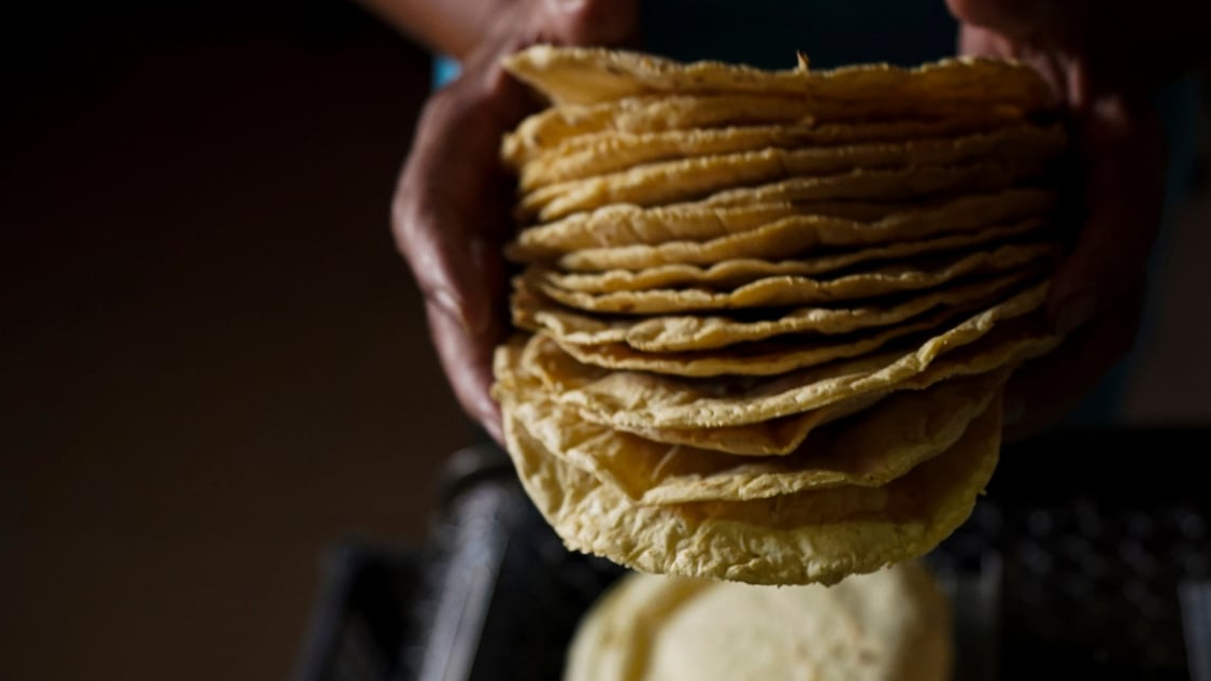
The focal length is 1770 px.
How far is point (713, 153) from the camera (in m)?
0.473
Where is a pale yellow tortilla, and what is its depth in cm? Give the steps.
Pixel: (810, 174)
Edge pixels: (515, 204), (1063, 149)
Size in pixels = √((1063 - 515)² + (204 - 149)²) = 551 px
Real size ≈ 14.8 cm
Distance = focal length · real size / size in pixels = 1770 · 14.8 / 551 = 47.5 cm
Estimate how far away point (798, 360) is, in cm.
45.3
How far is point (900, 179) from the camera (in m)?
0.470
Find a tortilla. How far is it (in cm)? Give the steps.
Pixel: (775, 395)
Edge pixels: (501, 373), (1054, 343)
Size in pixels = √((1054 - 501)² + (373 - 343)²) = 554 px
Real size ≈ 14.3 cm
Distance = focal length · real size / size in pixels = 1770 · 14.3 / 554 = 45.7 cm
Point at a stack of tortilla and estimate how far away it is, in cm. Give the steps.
Pixel: (770, 304)
Edge pixels: (512, 455), (1065, 135)
Size in pixels = √((1065 - 512)² + (455 - 135)²) = 639 px
Real size ≈ 16.9 cm
Distance = focal length · real size / size in pixels = 1770 · 16.9 / 639 = 46.8 cm
